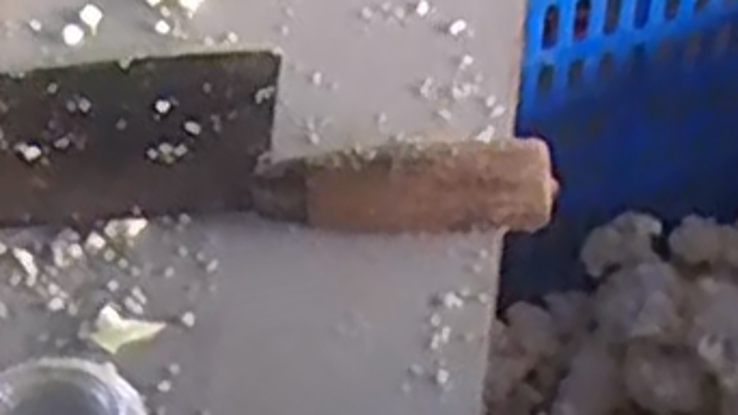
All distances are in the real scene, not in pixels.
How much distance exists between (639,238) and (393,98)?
1.015 feet

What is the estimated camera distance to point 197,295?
0.490m

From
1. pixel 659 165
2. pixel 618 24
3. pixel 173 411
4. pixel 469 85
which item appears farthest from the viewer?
pixel 659 165

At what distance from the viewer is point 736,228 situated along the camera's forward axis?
2.765ft

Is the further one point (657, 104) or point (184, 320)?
point (657, 104)

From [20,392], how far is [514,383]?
390 mm

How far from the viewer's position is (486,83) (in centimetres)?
55.7

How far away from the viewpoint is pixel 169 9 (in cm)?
58.9

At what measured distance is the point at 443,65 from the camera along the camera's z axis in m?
0.566

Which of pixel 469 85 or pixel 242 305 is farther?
pixel 469 85

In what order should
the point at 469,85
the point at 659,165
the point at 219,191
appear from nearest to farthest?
the point at 219,191 → the point at 469,85 → the point at 659,165

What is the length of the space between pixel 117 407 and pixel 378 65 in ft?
0.605

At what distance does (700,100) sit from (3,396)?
452 millimetres

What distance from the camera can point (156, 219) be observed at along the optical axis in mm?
509

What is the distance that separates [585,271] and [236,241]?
14.59 inches

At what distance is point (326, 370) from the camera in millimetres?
471

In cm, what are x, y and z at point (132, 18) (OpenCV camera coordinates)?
(-9.6, -7.7, 58.7)

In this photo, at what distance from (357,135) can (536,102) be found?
23.1 centimetres

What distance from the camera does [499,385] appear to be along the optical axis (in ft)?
2.590

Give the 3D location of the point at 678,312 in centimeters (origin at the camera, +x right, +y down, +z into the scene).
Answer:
(16.0, 5.4, 75.5)

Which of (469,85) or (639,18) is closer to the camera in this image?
(469,85)

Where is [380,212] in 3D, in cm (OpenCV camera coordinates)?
(0.4, 0.2, 49.0)

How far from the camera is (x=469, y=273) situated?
0.496m
